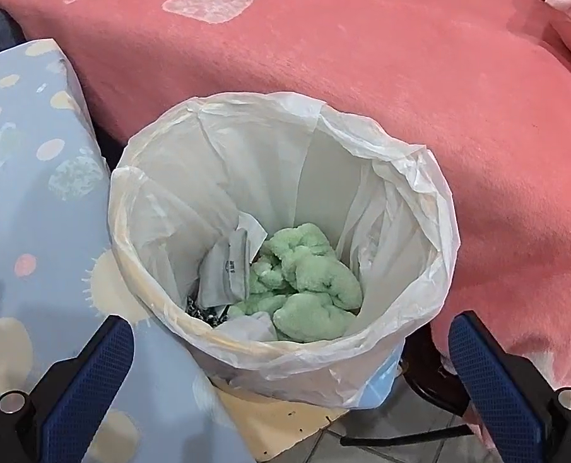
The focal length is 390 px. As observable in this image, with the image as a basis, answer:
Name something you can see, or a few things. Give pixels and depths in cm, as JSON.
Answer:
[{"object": "pink blanket", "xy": [351, 41], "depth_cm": 39.7}, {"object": "small bin", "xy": [392, 177], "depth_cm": 32.0}, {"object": "crumpled green cloth", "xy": [308, 280], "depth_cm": 40.1}]

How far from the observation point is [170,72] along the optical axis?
421 mm

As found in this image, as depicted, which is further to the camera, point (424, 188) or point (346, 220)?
point (346, 220)

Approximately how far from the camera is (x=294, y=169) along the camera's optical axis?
39.4 cm

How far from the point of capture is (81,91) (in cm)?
49.7

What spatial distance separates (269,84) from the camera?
1.201ft

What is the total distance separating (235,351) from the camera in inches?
8.10

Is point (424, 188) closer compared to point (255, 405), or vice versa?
point (424, 188)

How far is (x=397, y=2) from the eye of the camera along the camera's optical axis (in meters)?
0.487

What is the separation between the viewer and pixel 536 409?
0.064 metres

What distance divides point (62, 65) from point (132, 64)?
0.104 meters

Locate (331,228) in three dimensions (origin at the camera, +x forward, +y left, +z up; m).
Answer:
(0.428, -0.050, 0.003)

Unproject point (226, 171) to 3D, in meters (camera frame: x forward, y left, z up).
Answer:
(0.396, 0.060, 0.061)

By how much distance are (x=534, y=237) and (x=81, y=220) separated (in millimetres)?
377

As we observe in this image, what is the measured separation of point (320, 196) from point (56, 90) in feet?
1.085

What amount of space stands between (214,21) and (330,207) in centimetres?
25.5

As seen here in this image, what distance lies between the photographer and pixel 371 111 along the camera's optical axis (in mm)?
332

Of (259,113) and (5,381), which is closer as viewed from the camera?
(5,381)
